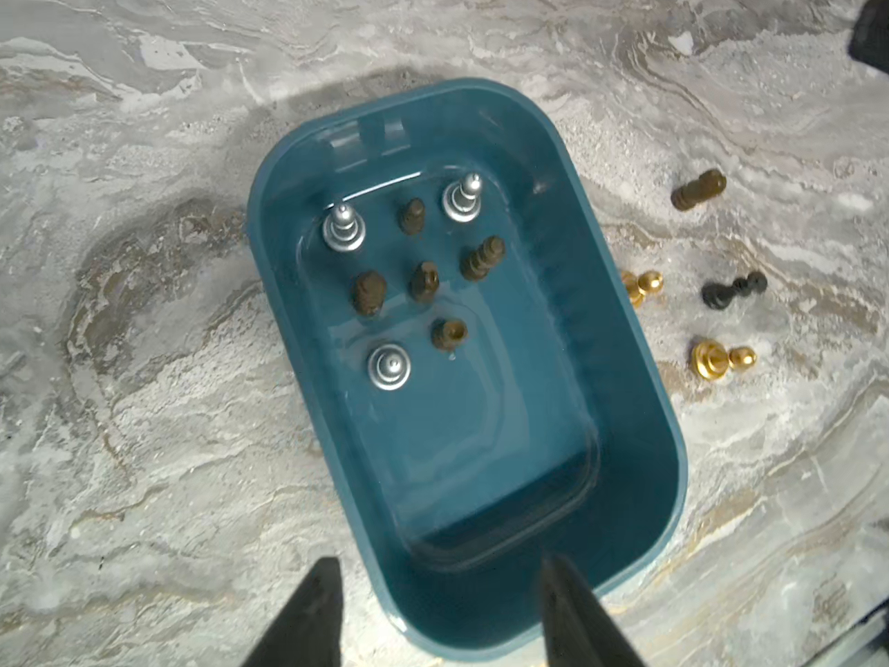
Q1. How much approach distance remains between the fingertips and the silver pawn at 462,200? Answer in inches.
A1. 8.4 inches

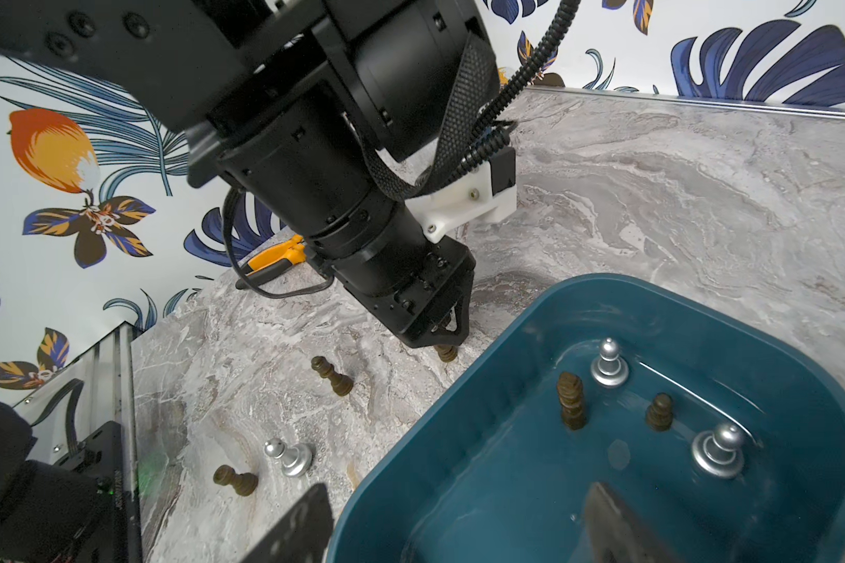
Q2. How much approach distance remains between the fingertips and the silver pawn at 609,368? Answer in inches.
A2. 5.5 inches

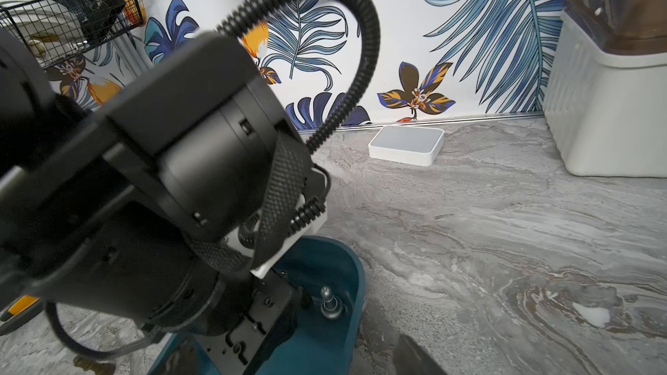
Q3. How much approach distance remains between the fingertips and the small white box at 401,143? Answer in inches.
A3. 14.2 inches

